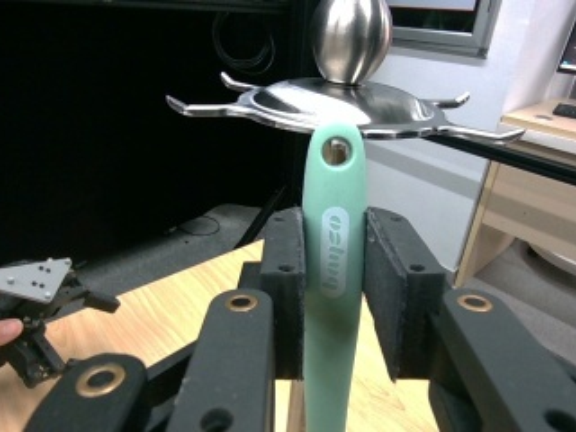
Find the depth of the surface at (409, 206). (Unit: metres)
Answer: 1.717
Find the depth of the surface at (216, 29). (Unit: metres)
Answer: 1.494
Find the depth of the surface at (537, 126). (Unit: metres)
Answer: 1.253
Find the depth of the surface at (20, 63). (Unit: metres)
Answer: 1.177
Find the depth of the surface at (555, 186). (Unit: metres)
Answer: 1.273
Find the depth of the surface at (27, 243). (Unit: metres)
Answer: 1.404
